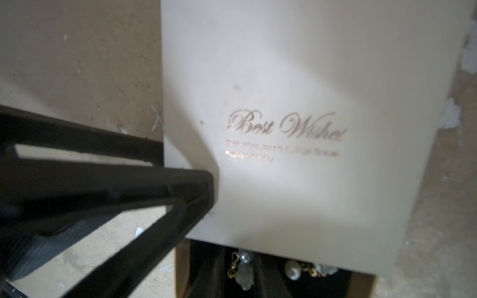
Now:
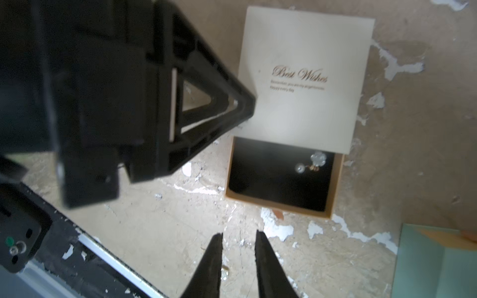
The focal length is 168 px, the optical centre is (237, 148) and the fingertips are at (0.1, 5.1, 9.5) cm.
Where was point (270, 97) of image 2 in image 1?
[229, 172]
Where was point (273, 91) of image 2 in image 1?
[233, 161]
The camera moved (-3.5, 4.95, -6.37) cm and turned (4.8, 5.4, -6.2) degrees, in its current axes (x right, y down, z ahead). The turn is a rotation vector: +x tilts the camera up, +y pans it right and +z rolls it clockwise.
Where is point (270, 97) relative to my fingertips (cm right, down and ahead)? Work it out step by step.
Same point in image 1: (229, 172)
Lens distortion: small
Without the rotation = (229, 172) rotated by (-4.8, -5.4, 6.2) degrees = (209, 185)
Disparity in y = 185 - 97 = 88 px
Pixels from centre = 185 - 148 = 37 px
Depth = (focal length * move down - pixels from centre * move ahead) / disparity = (168 * 4.95 - 37 * (-6.37)) / 88 = (831.6 - (-235.69)) / 88 = 1067.29 / 88 = 12.1 cm
Right of the camera ~ 2.4 cm
Down from the camera ~ -3.4 cm
Offset = (right, down, depth) - fingertips = (2.4, -3.4, 12.1) - (0.1, 5.1, 9.5) = (2.3, -8.5, 2.6) cm
Would closing now pinch that exact spot? no
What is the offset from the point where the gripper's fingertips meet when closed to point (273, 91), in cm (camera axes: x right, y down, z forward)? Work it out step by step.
Same point in image 1: (233, 161)
Lens distortion: small
Without the rotation = (233, 161) rotated by (-4.8, -5.4, 6.2) degrees = (215, 174)
Disparity in y = 174 - 91 = 83 px
Pixels from centre = 174 - 148 = 26 px
Depth = (focal length * move down - pixels from centre * move ahead) / disparity = (168 * 4.95 - 26 * (-6.37)) / 83 = (831.6 - (-165.62)) / 83 = 997.22 / 83 = 12.0 cm
Right of the camera ~ 2.6 cm
Down from the camera ~ -3.8 cm
Offset = (right, down, depth) - fingertips = (2.6, -3.8, 12.0) - (0.1, 5.1, 9.5) = (2.5, -8.9, 2.5) cm
Would closing now pinch that exact spot? no
